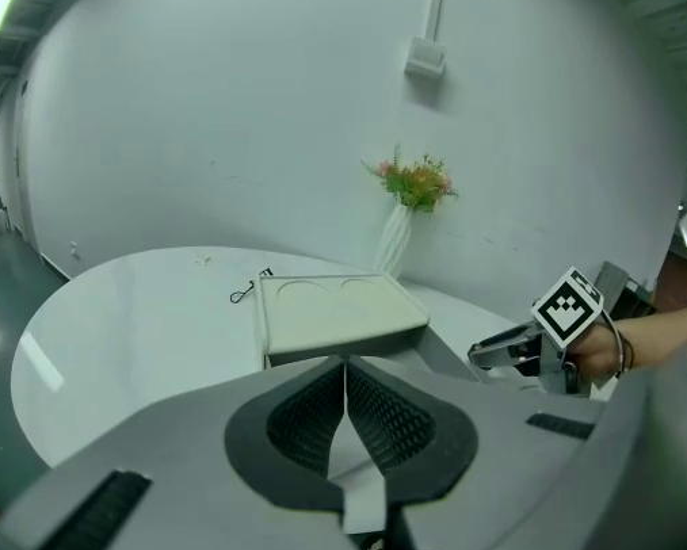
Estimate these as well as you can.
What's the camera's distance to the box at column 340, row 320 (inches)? Around 10.7 in.
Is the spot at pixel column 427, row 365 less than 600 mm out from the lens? Yes
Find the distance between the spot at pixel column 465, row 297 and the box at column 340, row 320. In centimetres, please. ~51.6 cm
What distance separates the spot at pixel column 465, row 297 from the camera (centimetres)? Its depth is about 60.4 cm.
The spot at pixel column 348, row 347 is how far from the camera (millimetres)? Somewhere near 254 mm.
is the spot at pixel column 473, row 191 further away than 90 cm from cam No
